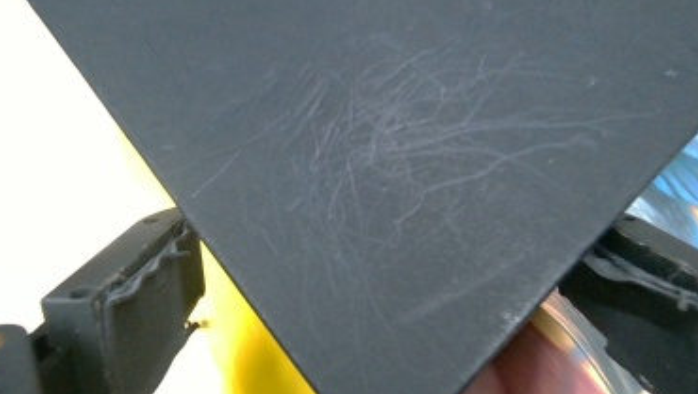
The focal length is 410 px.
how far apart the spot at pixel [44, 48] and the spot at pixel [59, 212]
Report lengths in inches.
A string stretched from the spot at pixel [44, 48] to the spot at pixel [59, 212] would measure 4.6 in.

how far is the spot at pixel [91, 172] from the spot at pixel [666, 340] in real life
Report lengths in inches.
The distance separating the spot at pixel [666, 340] and the spot at pixel [91, 172] is roughly 8.6 in.

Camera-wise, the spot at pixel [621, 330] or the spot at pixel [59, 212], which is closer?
Of the spot at pixel [621, 330] and the spot at pixel [59, 212], the lower depth value goes to the spot at pixel [621, 330].

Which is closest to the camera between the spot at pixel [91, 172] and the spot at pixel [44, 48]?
From the camera's viewpoint, the closer of the spot at pixel [91, 172] and the spot at pixel [44, 48] is the spot at pixel [91, 172].

